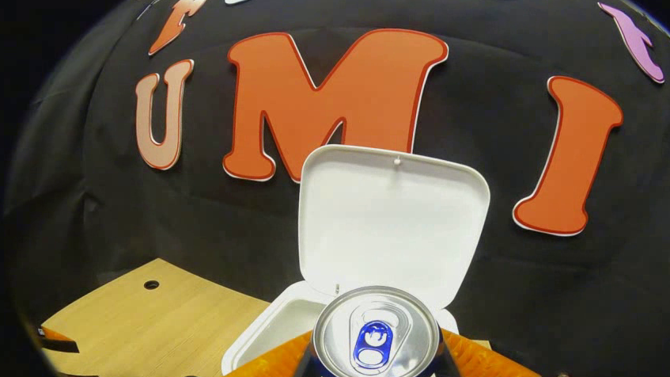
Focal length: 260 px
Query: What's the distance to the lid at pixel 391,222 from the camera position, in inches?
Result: 9.8 inches
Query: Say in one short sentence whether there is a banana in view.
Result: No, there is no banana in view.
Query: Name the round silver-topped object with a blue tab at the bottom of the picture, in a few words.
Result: A drink can
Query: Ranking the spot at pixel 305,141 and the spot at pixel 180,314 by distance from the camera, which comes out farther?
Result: The spot at pixel 180,314
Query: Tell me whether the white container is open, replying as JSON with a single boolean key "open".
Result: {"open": true}
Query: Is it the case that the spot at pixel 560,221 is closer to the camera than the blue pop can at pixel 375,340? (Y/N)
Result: N
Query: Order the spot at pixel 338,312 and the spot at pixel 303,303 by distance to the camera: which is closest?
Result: The spot at pixel 338,312
